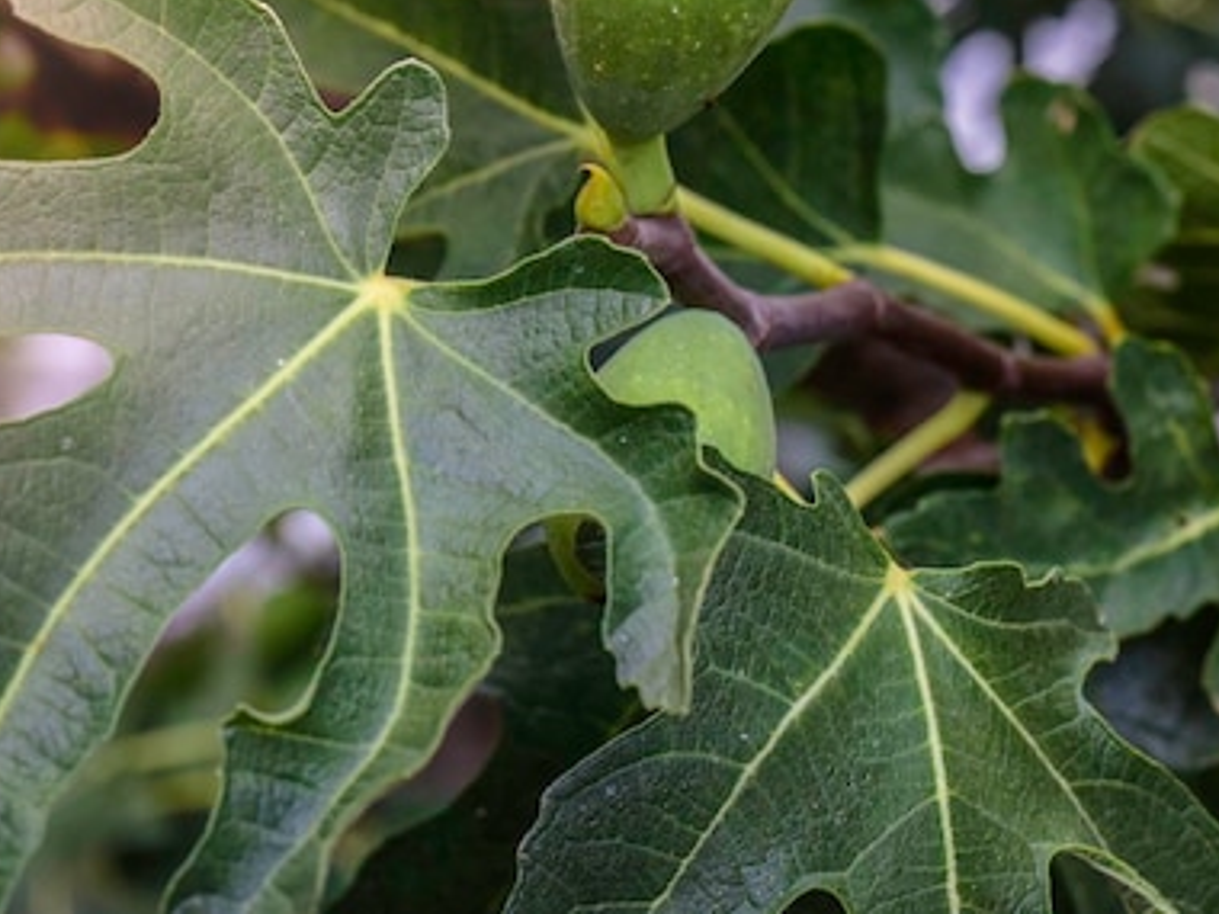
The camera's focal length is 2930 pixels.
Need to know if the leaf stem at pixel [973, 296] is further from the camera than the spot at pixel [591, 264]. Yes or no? yes
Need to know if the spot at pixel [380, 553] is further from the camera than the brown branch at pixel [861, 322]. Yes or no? no
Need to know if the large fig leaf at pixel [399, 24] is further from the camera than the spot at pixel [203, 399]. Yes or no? yes
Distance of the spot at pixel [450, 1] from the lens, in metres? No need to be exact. around 0.38 m
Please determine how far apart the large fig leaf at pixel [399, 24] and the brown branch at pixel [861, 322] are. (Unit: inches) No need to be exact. around 3 in
